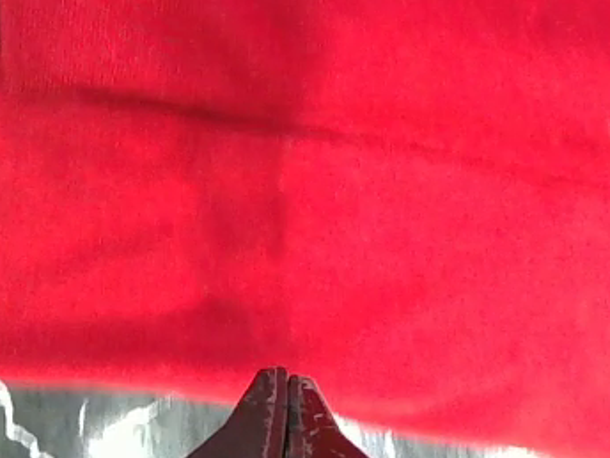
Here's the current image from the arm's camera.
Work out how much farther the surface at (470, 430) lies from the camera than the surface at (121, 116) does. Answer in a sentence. Depth difference is 4.6 centimeters.
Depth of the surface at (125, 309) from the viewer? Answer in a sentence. It's 15.3 centimeters away.
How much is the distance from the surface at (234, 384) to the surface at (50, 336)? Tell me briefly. Best guess: 4.4 centimeters.
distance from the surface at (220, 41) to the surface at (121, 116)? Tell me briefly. Looks like 2.4 centimeters.
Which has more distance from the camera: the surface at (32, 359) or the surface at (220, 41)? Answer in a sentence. The surface at (32, 359) is more distant.
